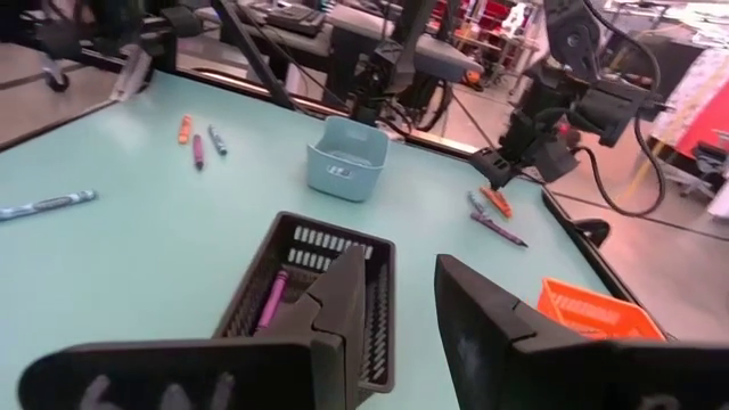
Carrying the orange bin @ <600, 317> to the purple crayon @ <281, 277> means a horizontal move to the left in the frame.
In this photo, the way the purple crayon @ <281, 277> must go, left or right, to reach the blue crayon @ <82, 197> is left.
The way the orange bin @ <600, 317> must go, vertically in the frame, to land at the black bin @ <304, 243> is up.
